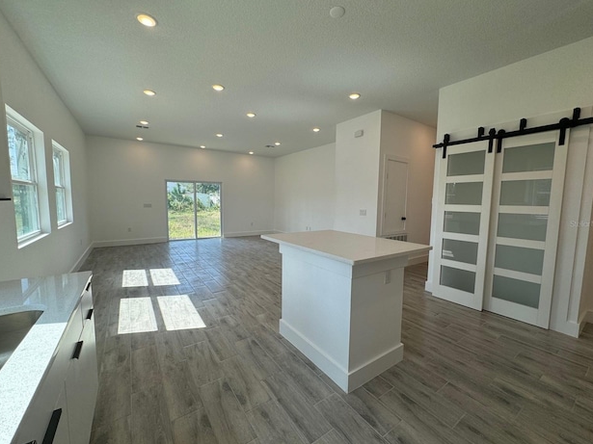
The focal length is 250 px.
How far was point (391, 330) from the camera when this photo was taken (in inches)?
82.1

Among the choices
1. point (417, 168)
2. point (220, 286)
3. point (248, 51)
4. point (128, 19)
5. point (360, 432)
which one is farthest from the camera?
point (417, 168)

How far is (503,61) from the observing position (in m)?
2.82

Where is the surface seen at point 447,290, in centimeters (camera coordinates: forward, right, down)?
(345, 208, 94)

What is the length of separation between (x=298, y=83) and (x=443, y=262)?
318cm

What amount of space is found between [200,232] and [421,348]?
288 inches

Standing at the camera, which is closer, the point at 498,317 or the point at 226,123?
the point at 498,317

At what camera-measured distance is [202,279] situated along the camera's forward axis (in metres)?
4.21

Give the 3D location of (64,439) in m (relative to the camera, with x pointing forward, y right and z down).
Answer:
(0.90, -0.83, 0.78)

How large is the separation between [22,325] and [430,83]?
14.5ft

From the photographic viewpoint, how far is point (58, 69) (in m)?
3.12

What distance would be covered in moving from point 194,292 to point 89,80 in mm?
3199

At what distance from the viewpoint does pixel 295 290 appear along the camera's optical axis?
7.68 ft

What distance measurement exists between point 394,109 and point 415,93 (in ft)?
2.13

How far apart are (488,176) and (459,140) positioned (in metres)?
0.62

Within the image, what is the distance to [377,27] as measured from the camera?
2.29 metres

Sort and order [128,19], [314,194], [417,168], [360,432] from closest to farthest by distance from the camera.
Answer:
[360,432], [128,19], [417,168], [314,194]

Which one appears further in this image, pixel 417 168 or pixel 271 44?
pixel 417 168

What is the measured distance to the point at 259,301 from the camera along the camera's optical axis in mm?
3334

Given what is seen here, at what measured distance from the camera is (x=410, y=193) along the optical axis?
4.96 m

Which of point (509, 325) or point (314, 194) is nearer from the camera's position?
point (509, 325)

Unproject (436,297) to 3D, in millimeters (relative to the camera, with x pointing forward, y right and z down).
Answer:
(3552, 1976, 1065)

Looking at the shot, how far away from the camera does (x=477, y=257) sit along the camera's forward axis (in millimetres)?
3177
